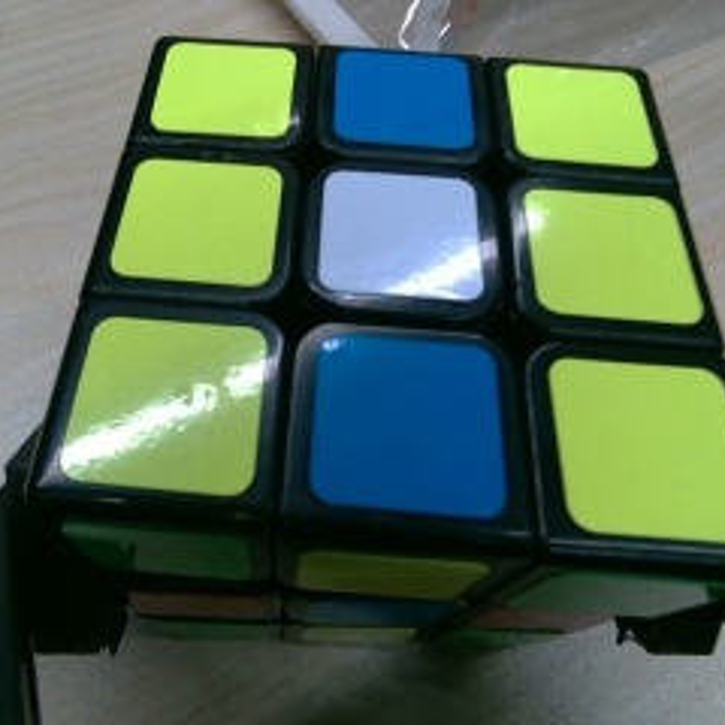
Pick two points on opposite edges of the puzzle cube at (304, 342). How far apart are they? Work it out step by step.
Actual size ≈ 5.0 cm
Edges: (72, 332), (724, 362)
Size in pixels = √((724 − 72)² + (362 − 332)²) = 653 px
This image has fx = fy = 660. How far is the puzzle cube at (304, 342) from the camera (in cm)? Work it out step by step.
Distance = focal length × actual size / size in pixels = 660 × 5.0 / 653 = 5.1 cm
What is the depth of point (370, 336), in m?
0.051
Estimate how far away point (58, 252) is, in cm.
12.9
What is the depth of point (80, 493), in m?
0.045
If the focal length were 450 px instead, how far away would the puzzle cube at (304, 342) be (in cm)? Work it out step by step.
Distance = focal length × actual size / size in pixels = 450 × 5.0 / 653 = 3.4 cm
